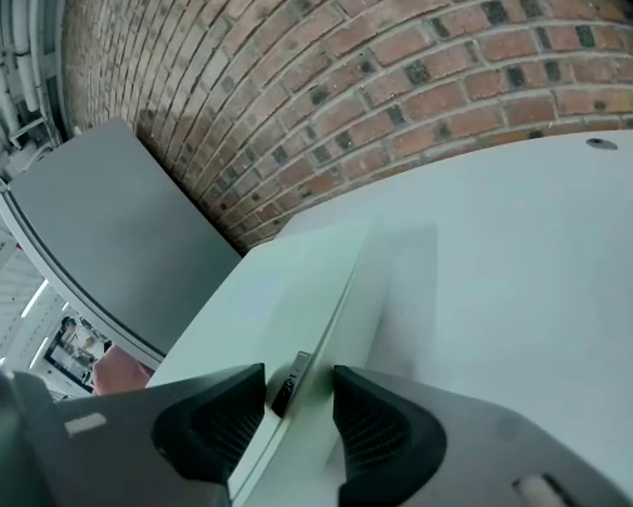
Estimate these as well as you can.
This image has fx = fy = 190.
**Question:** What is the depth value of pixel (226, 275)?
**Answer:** 28.1 in

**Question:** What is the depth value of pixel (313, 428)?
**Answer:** 3.3 in

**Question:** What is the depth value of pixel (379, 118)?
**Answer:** 13.4 in

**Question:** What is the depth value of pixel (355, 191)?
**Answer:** 18.0 in

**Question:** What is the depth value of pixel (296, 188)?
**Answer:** 21.2 in

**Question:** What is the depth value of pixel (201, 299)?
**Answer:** 24.0 in

